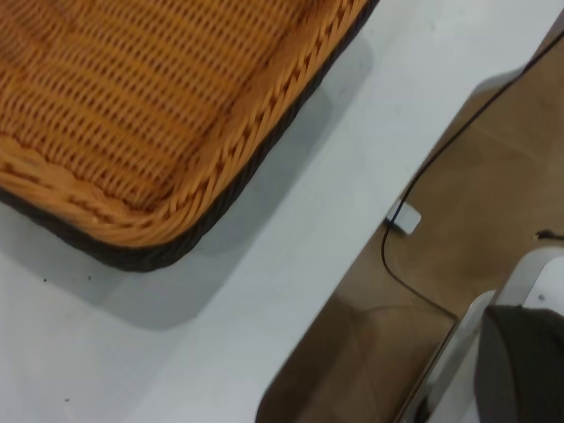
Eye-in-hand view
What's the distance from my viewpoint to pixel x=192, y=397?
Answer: Pixel x=192, y=397 lies at roughly 0.38 m from the camera.
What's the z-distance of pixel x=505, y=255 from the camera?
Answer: In this image, the depth of pixel x=505, y=255 is roughly 1.21 m.
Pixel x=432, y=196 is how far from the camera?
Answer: Pixel x=432, y=196 appears at a camera distance of 1.25 m.
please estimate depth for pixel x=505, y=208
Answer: From the viewpoint of this photo, pixel x=505, y=208 is 1.25 m away.
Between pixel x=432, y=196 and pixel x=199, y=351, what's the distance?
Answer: Pixel x=199, y=351 lies at a distance from pixel x=432, y=196 of about 0.93 m.
